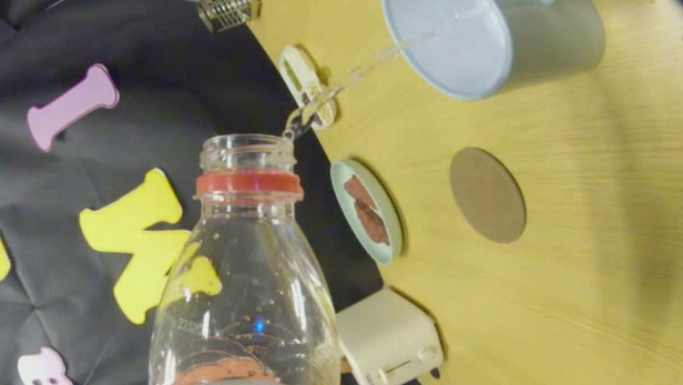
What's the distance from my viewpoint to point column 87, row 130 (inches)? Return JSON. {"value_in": 29.4}
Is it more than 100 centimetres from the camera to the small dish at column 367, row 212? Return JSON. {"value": false}
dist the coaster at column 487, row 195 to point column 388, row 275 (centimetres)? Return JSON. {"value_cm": 47.5}
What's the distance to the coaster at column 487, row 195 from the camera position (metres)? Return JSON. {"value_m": 0.355}
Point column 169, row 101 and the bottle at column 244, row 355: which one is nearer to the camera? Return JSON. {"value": "bottle at column 244, row 355"}
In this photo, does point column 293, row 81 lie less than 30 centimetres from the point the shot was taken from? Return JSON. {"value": false}
